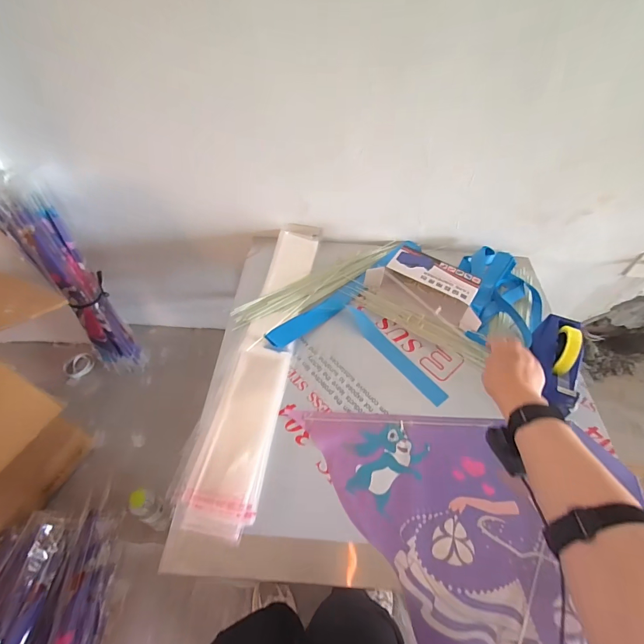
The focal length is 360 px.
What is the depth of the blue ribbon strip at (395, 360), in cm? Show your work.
Edge pixels: (348, 309), (444, 402)
Actual span ~ 29.1 cm
Span in the image = sqrt((444 - 348)**2 + (402 - 309)**2) = 134 px
Distance from the camera = focal length * actual span / span in the image = 360 * 29.1 / 134 = 78.2 cm
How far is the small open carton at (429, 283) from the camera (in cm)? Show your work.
Edge pixels: (368, 273), (480, 324)
Actual span ~ 29.9 cm
Span in the image = sqrt((480 - 368)**2 + (324 - 273)**2) = 123 px
Distance from the camera = focal length * actual span / span in the image = 360 * 29.9 / 123 = 87.5 cm
